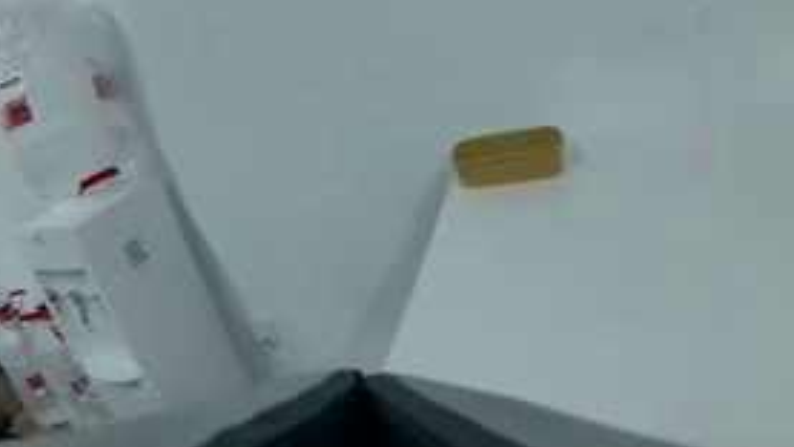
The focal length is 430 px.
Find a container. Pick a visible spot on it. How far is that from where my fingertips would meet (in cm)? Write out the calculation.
Where the fingertips would meet: at (320, 370), depth ≈ 10.7 cm
Container: at (505, 159), depth ≈ 62.1 cm
Forward = object depth - fingertip depth = 62.1 - 10.7 = 51.4 cm
Right of the fingertips ≈ 24.2 cm
Down from the fingertips ≈ -6.5 cm
Straight-line distance = √(forward² + right² + down²) = √(51.4² + 24.2² + (-6.5)²) = 57.2 cm
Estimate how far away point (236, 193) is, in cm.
101.6
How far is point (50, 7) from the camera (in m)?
0.886
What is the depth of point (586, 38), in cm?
66.3
